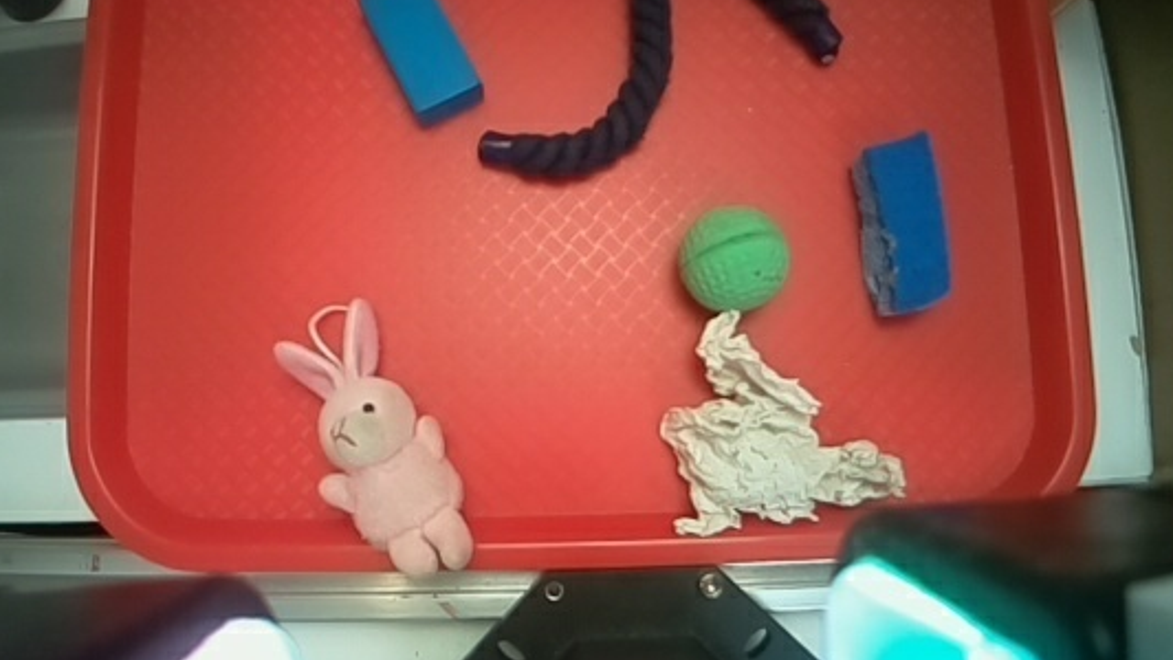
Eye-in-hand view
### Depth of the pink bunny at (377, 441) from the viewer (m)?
around 0.250 meters

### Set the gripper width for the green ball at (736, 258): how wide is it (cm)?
around 4.1 centimeters

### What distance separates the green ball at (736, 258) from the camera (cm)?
around 26.0 centimeters

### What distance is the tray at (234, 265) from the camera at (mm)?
around 286 millimeters

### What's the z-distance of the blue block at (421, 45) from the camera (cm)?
around 28.5 centimeters

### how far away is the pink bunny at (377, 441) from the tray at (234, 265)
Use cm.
around 10.1 centimeters

